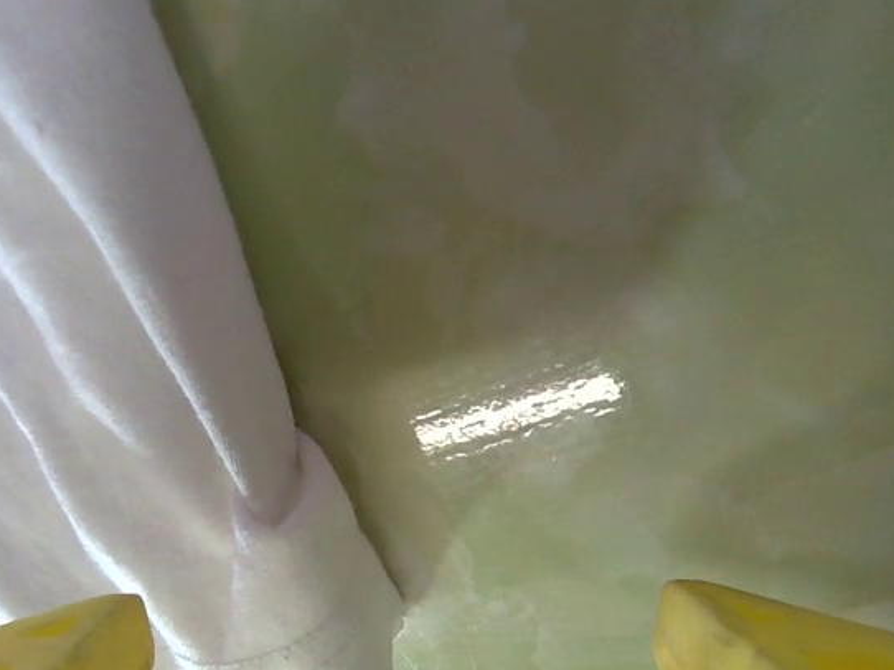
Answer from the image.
remaining TCP advance to the cloth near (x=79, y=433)? In centimetres, please.

The forward distance from the fingertips along the tool axis to the cloth is 4.8 cm.

The gripper needs to line up with the cloth; what side-to-side move does that take? In centimetres, please.

The TCP must translate sideways to align with the cloth, by 6.8 cm to the left.

